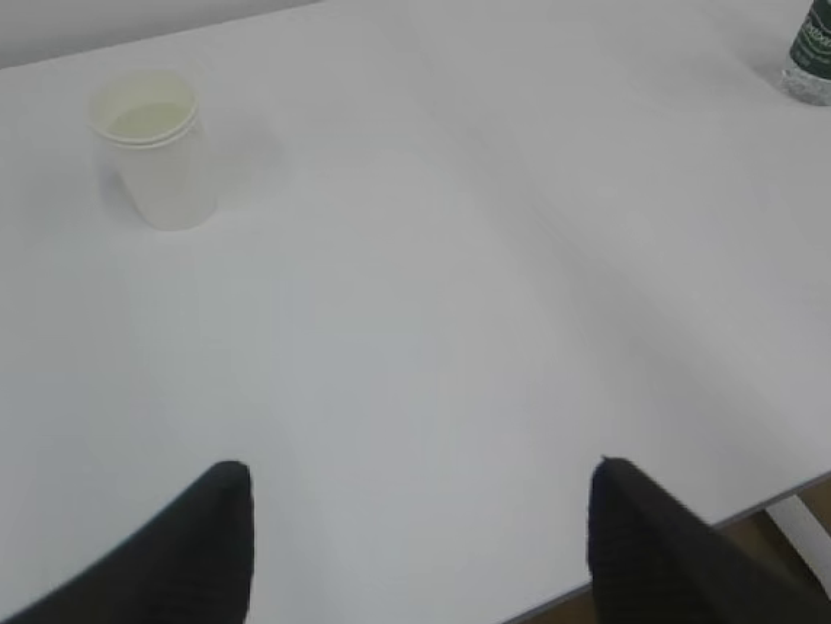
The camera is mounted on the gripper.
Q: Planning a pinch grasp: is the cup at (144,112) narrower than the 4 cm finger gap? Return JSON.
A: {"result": false}
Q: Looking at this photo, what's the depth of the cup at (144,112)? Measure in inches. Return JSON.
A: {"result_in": 18.6}
